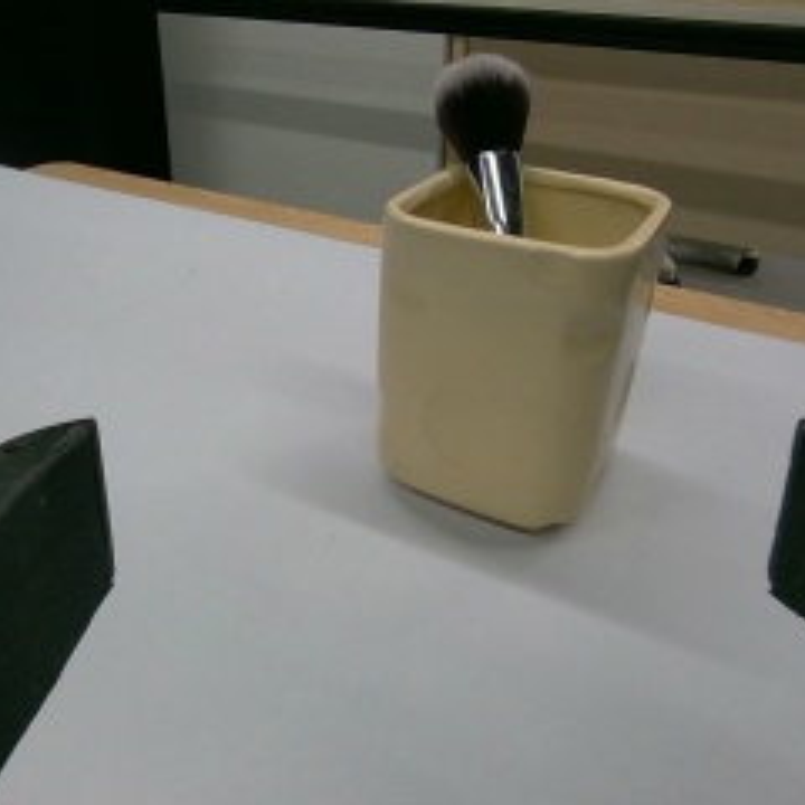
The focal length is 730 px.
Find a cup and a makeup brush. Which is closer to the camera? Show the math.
Cup: pixel (511, 310), depth ~ 21.4 cm
Makeup brush: pixel (481, 85), depth ~ 25.3 cm
Depths: 21.4 < 25.3
Closer: cup
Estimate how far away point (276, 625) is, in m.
0.225
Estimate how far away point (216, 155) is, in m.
1.800
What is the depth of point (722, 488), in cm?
28.7
